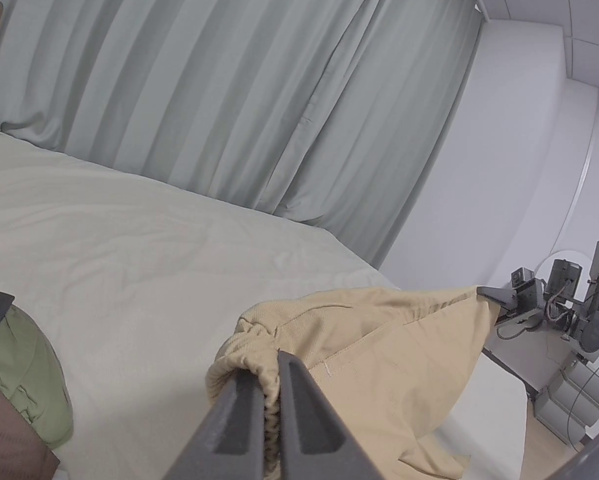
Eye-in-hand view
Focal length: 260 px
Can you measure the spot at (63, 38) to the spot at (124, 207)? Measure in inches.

27.7 in.

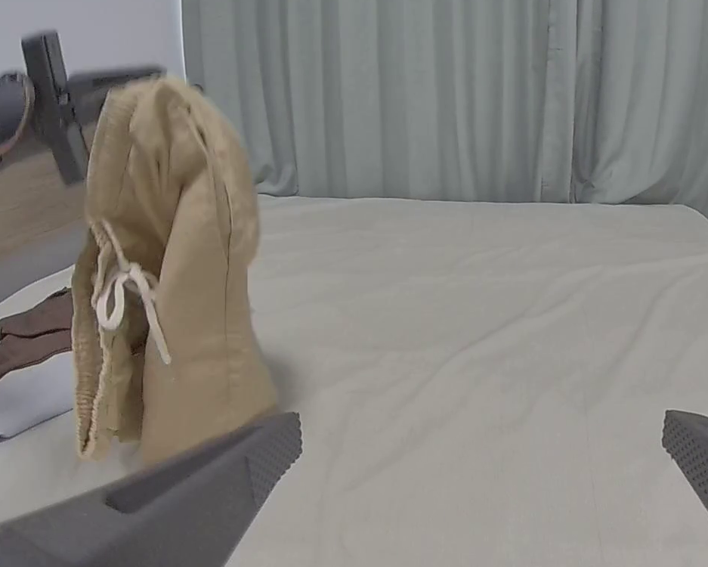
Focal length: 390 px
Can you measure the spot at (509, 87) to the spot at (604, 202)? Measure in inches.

21.6 in.

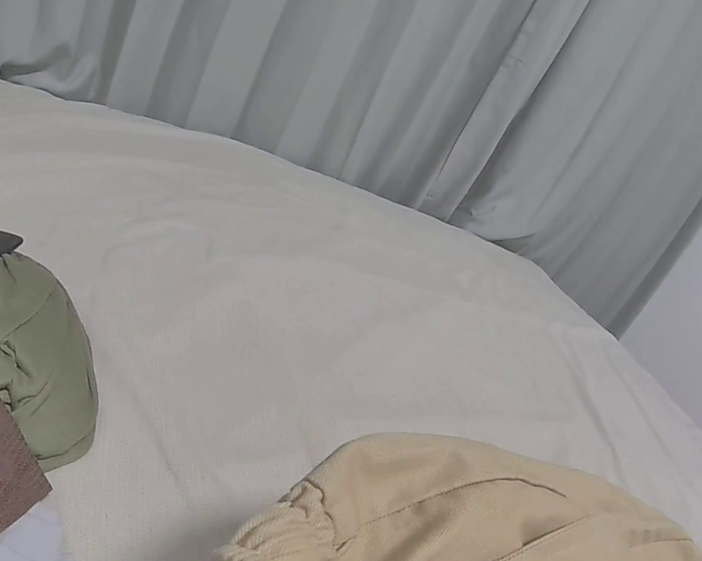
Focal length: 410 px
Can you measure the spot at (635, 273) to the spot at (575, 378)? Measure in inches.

59.7 in.

